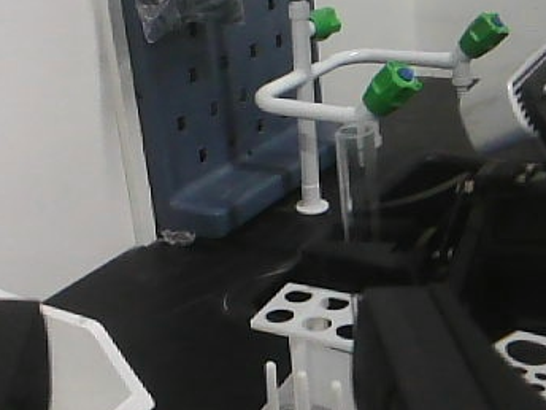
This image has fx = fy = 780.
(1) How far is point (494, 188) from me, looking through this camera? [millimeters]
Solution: 496 millimeters
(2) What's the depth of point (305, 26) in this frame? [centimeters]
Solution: 96.6 centimeters
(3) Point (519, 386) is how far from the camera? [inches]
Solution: 4.0 inches
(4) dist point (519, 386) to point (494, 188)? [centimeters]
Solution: 41.1 centimeters
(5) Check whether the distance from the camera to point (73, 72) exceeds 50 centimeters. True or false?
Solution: true
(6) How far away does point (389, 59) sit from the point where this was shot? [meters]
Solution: 1.031 meters
